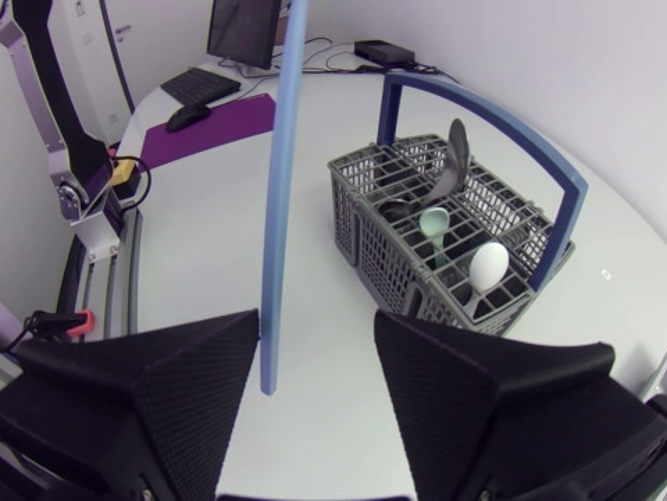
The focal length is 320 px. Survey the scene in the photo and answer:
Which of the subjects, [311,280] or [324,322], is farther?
[311,280]

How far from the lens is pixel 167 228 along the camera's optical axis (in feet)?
1.436

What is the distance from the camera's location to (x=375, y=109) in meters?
0.682

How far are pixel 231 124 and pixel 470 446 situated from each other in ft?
2.438

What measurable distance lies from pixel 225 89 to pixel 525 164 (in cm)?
80.4

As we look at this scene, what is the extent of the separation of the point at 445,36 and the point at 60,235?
6.710ft

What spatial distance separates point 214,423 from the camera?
0.078 m

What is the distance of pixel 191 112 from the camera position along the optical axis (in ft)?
2.204

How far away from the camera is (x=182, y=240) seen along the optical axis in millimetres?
419

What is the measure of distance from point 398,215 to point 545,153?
0.133 meters

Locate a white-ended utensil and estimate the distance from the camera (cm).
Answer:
[491,265], 19.1 cm

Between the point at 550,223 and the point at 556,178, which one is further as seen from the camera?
the point at 550,223

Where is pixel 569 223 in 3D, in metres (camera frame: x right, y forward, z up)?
(0.146, 0.155, 0.015)

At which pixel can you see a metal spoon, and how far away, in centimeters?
(456,146), 20.9 centimeters

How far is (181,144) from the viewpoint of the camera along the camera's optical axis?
24.52 inches

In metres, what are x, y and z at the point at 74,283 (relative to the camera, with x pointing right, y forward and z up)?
(-1.340, 1.231, -0.192)

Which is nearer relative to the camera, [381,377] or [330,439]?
[330,439]

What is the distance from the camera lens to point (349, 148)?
560 millimetres

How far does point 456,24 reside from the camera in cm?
71.8
